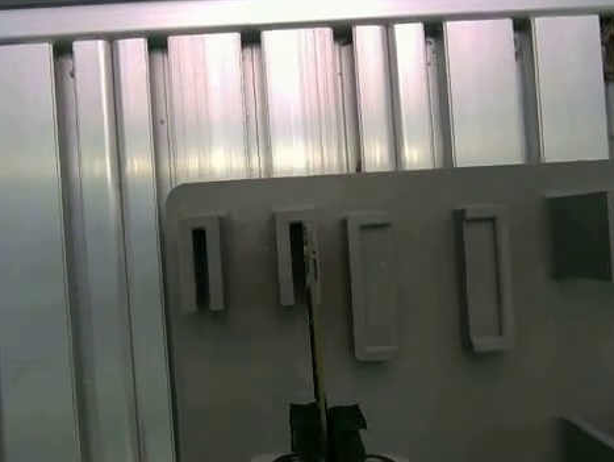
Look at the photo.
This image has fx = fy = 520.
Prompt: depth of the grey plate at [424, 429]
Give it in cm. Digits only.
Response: 22.0

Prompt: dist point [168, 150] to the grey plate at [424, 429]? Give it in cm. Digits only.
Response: 16.0

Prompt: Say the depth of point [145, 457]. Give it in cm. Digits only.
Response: 21.9

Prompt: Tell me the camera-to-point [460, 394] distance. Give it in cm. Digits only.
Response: 22.0

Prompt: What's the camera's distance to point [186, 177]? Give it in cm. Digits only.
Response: 22.0

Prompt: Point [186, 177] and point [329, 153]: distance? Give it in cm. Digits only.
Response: 6.2

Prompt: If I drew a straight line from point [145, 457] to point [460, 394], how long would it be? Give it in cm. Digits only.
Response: 13.6

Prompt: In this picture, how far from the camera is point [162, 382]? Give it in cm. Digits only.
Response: 21.9

